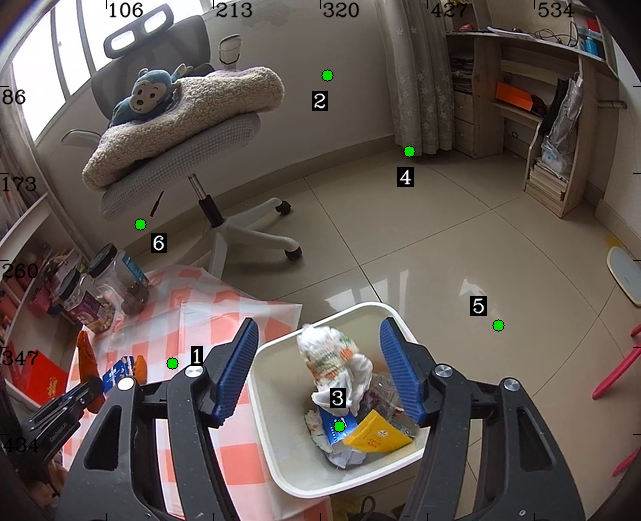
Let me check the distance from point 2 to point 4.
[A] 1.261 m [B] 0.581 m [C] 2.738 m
[B] 0.581 m
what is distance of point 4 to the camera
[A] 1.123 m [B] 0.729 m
[A] 1.123 m
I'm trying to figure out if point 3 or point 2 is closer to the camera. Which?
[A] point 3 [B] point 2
[A] point 3
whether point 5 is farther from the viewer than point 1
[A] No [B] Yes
[B] Yes
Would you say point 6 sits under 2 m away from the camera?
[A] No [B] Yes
[B] Yes
